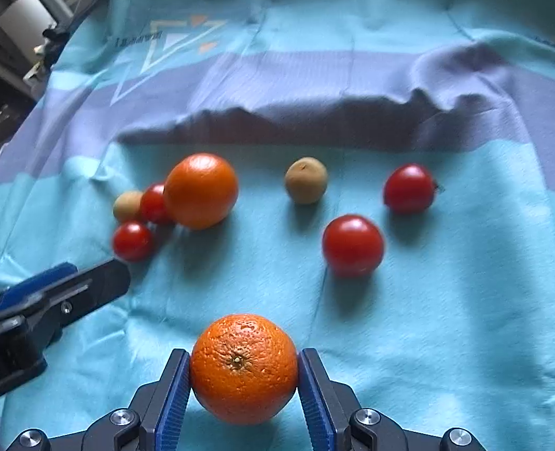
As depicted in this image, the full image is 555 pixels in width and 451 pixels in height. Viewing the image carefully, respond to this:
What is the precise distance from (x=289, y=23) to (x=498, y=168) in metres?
0.299

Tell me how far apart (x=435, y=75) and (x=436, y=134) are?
6.3 centimetres

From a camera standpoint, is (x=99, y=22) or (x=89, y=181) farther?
(x=99, y=22)

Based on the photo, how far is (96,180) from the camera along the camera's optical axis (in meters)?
0.215

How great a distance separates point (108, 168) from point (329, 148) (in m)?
0.166

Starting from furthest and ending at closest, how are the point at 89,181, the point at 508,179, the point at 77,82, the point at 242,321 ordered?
the point at 77,82, the point at 89,181, the point at 508,179, the point at 242,321

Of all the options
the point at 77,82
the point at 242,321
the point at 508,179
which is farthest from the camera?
the point at 77,82

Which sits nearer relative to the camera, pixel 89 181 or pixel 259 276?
pixel 259 276

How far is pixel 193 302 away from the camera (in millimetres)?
174

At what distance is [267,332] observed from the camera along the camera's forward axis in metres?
0.112

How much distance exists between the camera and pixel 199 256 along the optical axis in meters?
0.191

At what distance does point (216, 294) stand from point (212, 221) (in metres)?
0.042

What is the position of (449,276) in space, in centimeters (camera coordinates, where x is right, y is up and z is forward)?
(9.0, -2.3, 14.7)

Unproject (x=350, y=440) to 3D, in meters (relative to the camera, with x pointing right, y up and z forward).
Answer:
(0.020, -0.054, 0.067)

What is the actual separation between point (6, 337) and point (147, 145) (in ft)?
0.635

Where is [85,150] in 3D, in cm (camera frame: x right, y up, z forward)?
(-18.7, 8.2, 27.2)

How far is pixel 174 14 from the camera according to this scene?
411 millimetres

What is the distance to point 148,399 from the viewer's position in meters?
0.078

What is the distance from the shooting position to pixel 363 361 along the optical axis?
0.137m

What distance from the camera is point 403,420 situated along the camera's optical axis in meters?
0.116

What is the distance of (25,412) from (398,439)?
0.226m

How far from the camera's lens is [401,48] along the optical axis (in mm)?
266

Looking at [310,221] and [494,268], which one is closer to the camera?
[494,268]
